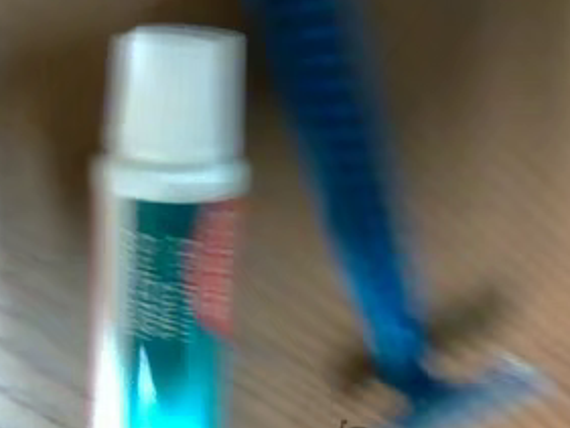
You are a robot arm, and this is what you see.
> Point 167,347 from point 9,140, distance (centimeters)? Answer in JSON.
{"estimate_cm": 4.4}
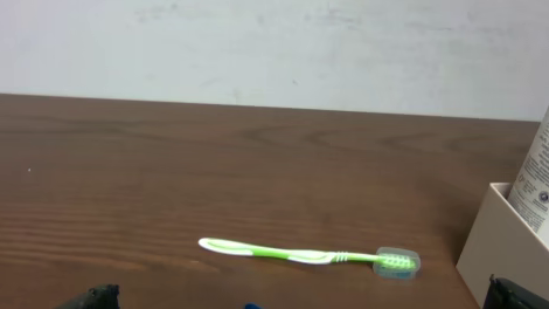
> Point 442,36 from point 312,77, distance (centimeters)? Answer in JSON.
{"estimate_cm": 20.2}
